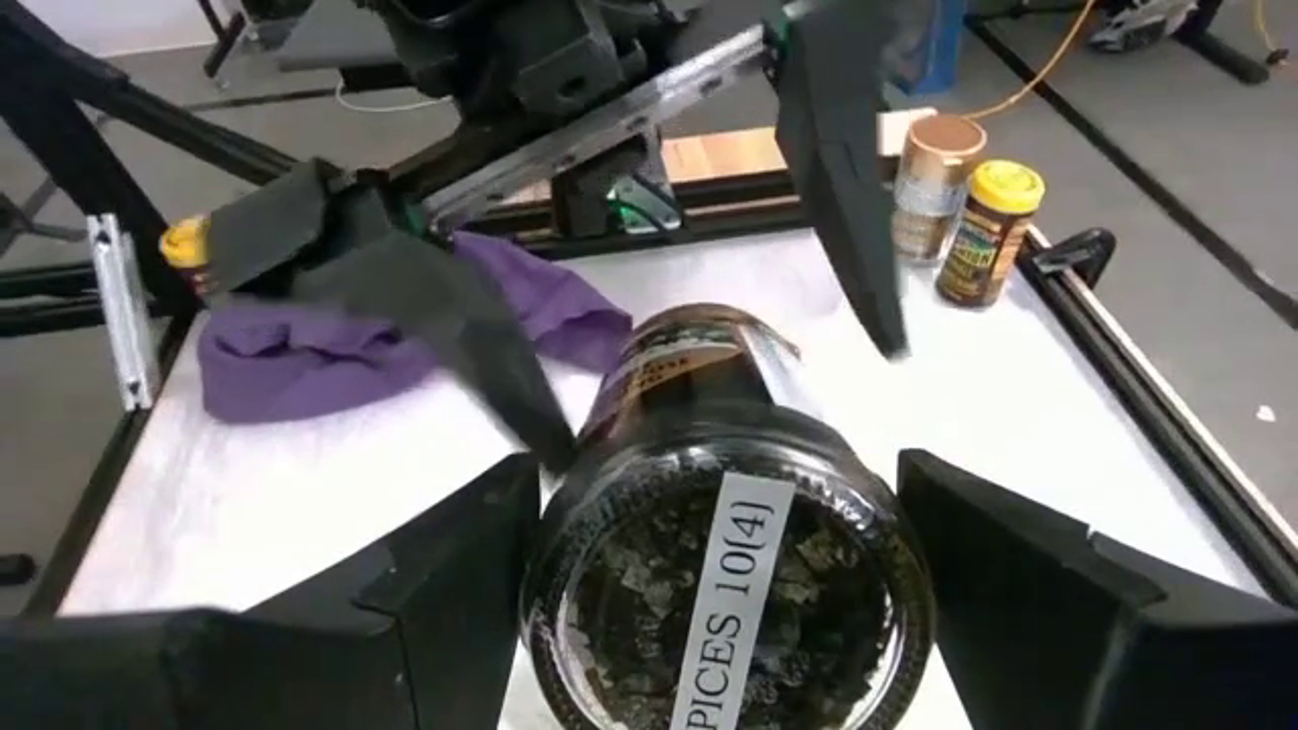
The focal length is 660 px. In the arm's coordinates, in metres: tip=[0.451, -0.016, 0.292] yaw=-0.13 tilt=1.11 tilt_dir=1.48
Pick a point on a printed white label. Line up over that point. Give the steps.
Printed white label: pixel (755, 497)
Going straight down, the gripper lands at: (725, 478)
Gap right in the picture ≈ 0.002 m
Gap up in the picture ≈ -0.019 m
Picture right, in the arm's axes = (cos(yaw), sin(yaw)) = (cos(-0.13), sin(-0.13)) = (0.992, -0.130)
Picture up, in the arm's axes = (-sin(yaw), cos(yaw)) = (0.130, 0.992)
Move = gap right × picture right + gap up × picture up = 0.002 × (0.992, -0.130) + (-0.019) × (0.130, 0.992) = (0.000, -0.019) m
Target = tip + move = (0.451, -0.016) + (0.000, -0.019) = (0.451, -0.035) m
Length of the move = √(0.000² + (-0.019)²) = 0.019 m
Lined up before moving (within 0.02 m)? 0.019 < 0.02, so yes
